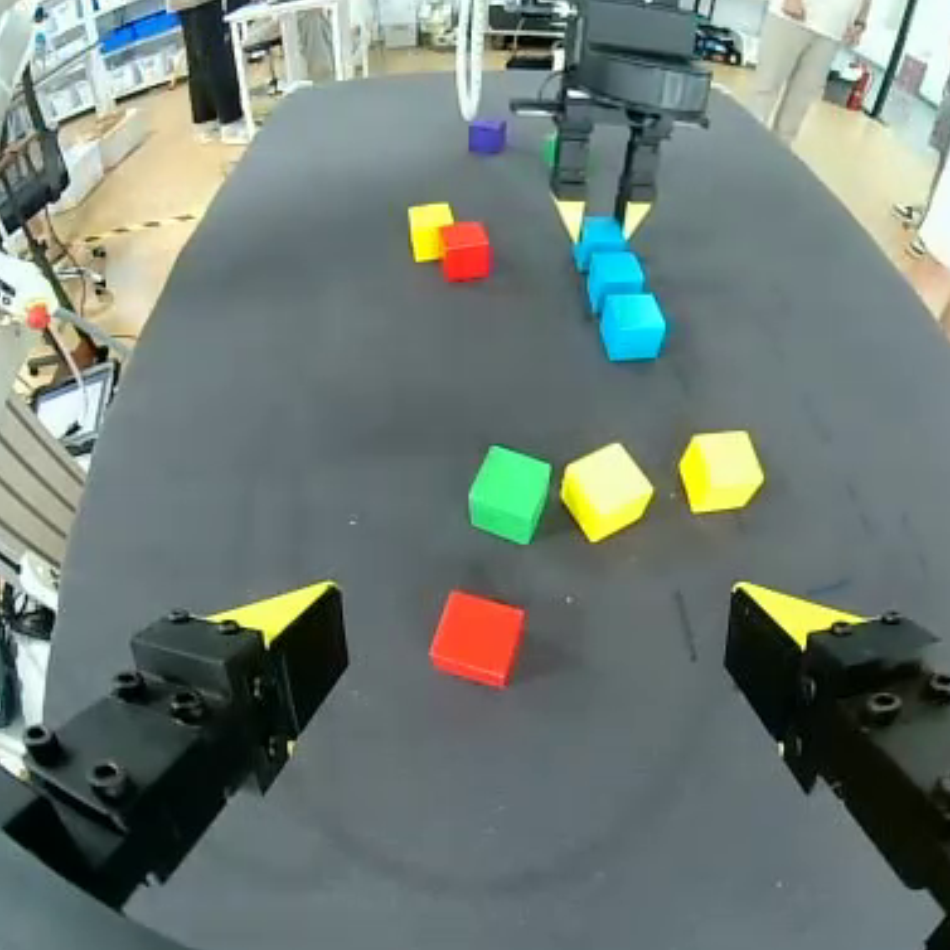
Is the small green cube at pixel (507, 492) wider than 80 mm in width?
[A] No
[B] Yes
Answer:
[A] No
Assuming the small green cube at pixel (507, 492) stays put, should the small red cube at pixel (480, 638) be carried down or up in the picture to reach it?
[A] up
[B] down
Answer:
[A] up
